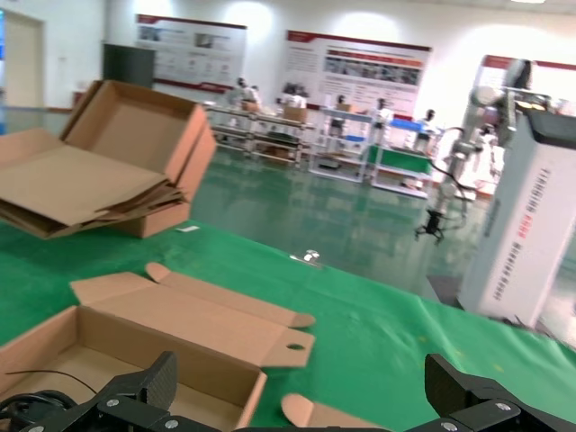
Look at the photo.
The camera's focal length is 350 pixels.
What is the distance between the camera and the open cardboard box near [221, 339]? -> Looking through the camera, the open cardboard box near [221, 339] is about 42.9 centimeters away.
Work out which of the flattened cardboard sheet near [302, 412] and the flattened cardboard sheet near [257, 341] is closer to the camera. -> Of the flattened cardboard sheet near [257, 341] and the flattened cardboard sheet near [302, 412], the one nearer the lens is the flattened cardboard sheet near [302, 412].
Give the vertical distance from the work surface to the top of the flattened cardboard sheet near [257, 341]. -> Measured up from the work surface, the highest point of the flattened cardboard sheet near [257, 341] is at 5.2 centimeters.
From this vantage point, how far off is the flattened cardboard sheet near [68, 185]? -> The estimated depth of the flattened cardboard sheet near [68, 185] from the camera is 58.9 centimeters.
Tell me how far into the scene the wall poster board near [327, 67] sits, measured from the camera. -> The estimated depth of the wall poster board near [327, 67] from the camera is 583.3 centimeters.
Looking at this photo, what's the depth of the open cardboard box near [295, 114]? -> From the lens, the open cardboard box near [295, 114] is about 553.2 centimeters away.
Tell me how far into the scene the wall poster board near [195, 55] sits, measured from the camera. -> From where the picture was taken, the wall poster board near [195, 55] is about 640.6 centimeters away.
